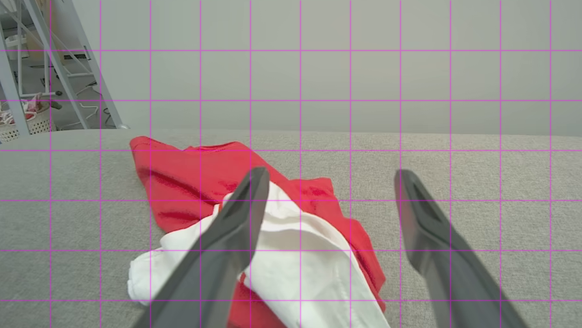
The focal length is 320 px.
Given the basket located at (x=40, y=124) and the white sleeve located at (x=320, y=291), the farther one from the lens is the basket.
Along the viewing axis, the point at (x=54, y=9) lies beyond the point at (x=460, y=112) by 196 cm.
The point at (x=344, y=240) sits 17 cm from the camera.
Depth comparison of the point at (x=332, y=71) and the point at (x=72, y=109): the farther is the point at (x=72, y=109).
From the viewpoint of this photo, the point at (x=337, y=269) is 17 cm away.
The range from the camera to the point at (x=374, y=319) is 16 cm.
